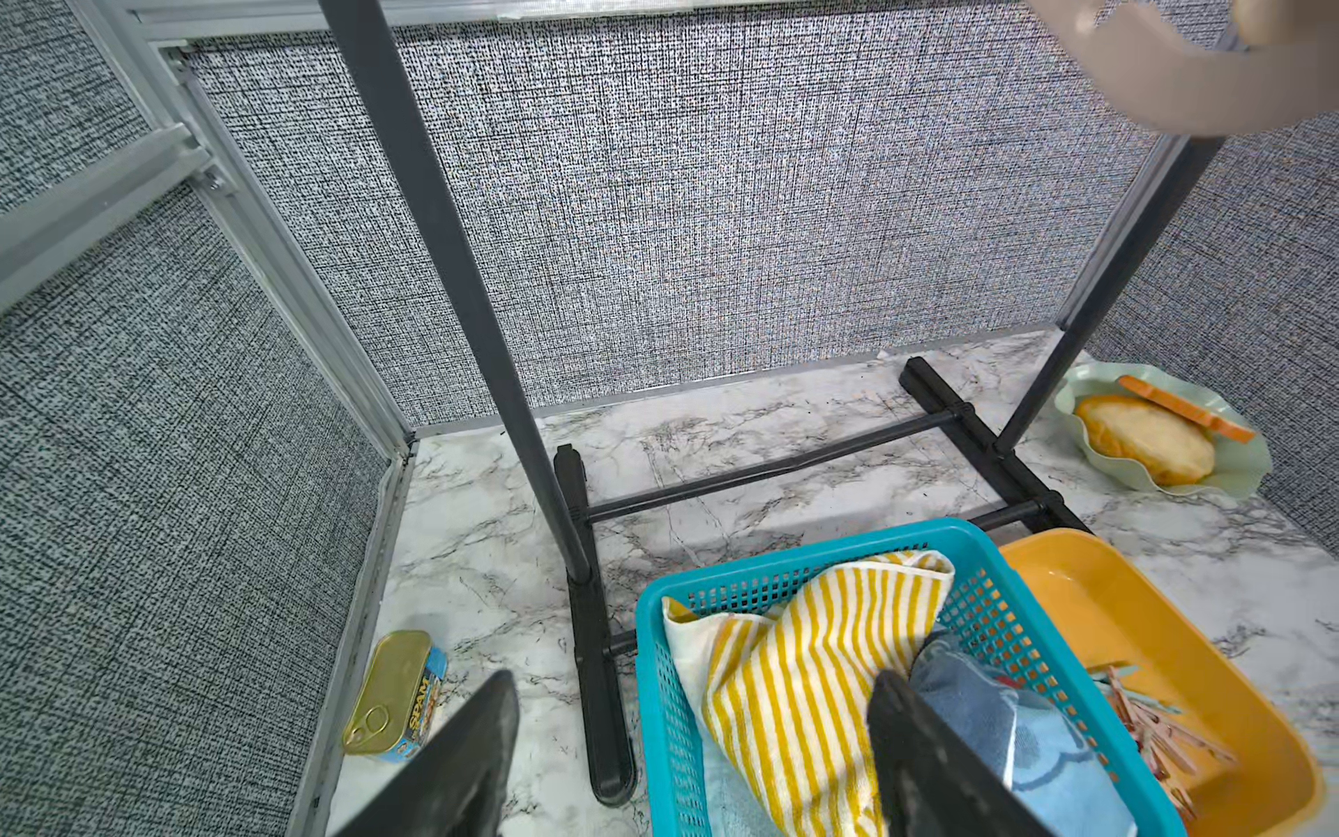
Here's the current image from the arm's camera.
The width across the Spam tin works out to 0.07 m.
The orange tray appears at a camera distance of 0.47 m.
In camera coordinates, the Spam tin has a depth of 0.41 m.
